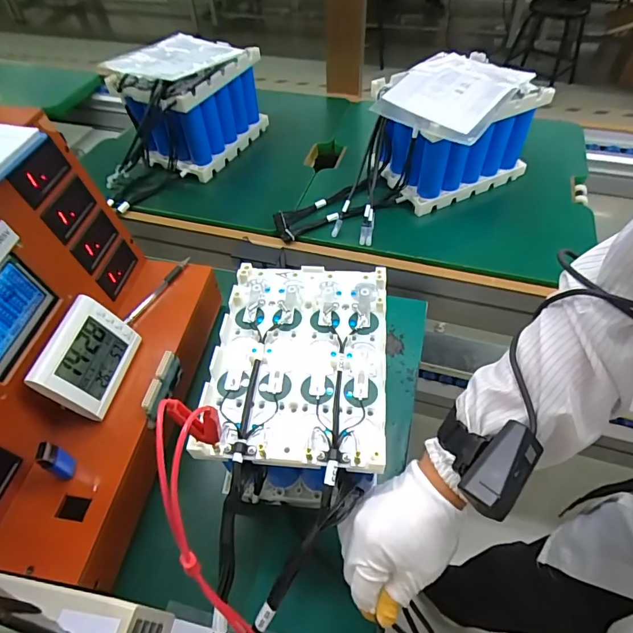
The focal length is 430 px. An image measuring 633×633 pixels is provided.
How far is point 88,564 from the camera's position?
414 millimetres

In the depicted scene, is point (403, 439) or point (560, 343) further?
point (403, 439)

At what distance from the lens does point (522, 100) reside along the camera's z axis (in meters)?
0.682

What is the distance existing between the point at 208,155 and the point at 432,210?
1.430 ft

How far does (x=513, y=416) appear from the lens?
34.9 cm

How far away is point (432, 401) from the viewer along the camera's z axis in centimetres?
97.1

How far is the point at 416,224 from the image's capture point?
2.511 ft

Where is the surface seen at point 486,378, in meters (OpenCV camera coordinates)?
(0.149, 0.054, 0.377)

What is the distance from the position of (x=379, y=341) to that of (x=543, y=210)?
0.553 metres

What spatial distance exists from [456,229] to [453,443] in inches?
19.93

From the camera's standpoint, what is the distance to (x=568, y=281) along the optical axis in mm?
353

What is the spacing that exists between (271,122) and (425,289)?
1.777 ft

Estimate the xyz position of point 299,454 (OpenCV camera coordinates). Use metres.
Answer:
(-0.015, 0.123, 0.384)

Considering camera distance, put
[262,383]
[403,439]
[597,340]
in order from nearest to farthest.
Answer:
[597,340], [262,383], [403,439]

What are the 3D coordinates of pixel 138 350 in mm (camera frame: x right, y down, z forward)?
(-224, 43, 542)

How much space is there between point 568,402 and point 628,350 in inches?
2.24

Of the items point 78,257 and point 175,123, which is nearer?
point 78,257

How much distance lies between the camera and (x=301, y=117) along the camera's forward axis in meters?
0.996

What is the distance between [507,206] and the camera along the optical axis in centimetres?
80.4

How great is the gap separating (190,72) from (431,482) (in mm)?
766

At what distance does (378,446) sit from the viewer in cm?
37.6

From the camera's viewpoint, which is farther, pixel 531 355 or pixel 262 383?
pixel 262 383

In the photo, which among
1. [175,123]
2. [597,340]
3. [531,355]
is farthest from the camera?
[175,123]
